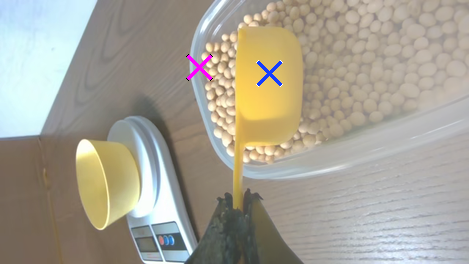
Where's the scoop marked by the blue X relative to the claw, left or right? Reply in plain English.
The scoop marked by the blue X? right.
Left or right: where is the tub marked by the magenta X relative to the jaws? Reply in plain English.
For the tub marked by the magenta X, it's left.
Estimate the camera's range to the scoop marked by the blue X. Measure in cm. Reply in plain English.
It's about 10.3 centimetres away.
